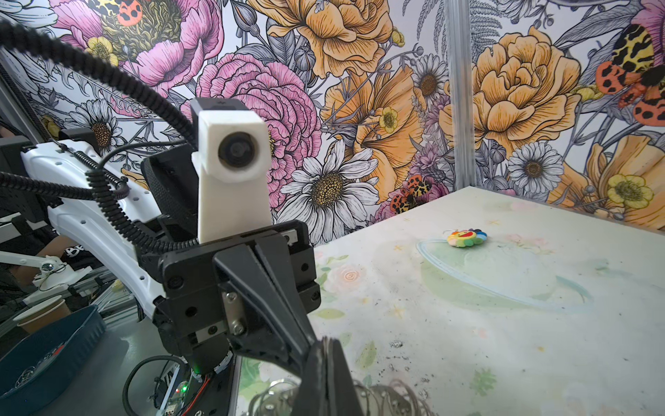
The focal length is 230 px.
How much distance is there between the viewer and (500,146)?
639mm

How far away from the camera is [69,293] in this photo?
907mm

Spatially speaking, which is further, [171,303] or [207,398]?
[207,398]

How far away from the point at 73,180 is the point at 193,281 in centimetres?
30.8

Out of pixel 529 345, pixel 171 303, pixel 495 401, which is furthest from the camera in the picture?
pixel 529 345

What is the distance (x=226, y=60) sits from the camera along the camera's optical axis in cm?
54.0

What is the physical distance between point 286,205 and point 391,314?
1.330ft

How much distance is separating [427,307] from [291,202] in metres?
0.435

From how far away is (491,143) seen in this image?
2.172 feet

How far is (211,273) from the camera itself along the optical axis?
0.138 m

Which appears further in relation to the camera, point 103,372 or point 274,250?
point 103,372

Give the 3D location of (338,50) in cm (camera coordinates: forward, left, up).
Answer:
(58.6, -3.2, 40.1)

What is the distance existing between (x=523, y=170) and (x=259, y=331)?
2.423 ft

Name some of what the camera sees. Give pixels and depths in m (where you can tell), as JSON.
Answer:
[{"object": "dark blue tray", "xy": [54, 346]}, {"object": "toy", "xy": [467, 237], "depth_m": 0.476}]

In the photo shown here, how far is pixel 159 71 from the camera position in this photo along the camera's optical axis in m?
0.518

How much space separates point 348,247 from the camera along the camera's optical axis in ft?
2.027

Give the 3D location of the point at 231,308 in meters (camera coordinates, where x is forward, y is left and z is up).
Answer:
(0.135, 0.054, -0.047)

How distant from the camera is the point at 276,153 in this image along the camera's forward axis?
0.625 m
